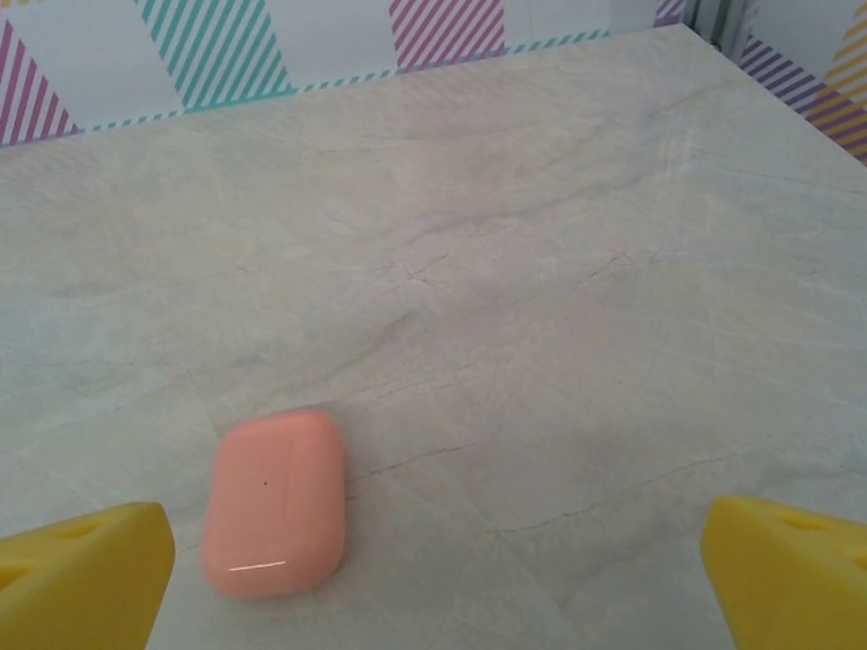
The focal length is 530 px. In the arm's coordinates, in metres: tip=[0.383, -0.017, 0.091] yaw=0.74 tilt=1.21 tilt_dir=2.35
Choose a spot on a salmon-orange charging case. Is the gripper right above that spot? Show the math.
Salmon-orange charging case: pixel (275, 520)
Where the gripper would land: (464, 638)
Offset right in the image: about -0.055 m
Offset up in the image: about 0.029 m
Image right, in the arm's axes = (cos(yaw), sin(yaw)) = (cos(0.74), sin(0.74)) = (0.738, 0.674)
Image up, in the arm's axes = (-sin(yaw), cos(yaw)) = (-0.674, 0.738)
Move = offset right * image right + offset up * image up = -0.055 * (0.738, 0.674) + 0.029 * (-0.674, 0.738) = (-0.060, -0.016) m
New position = tip + move = (0.383, -0.017) + (-0.060, -0.016) = (0.323, -0.033) m
Distance to move = sqrt((-0.060)^2 + (-0.016)^2) = 0.062 m
Lined up (within 0.02 m)? 0.062 >= 0.02, so no
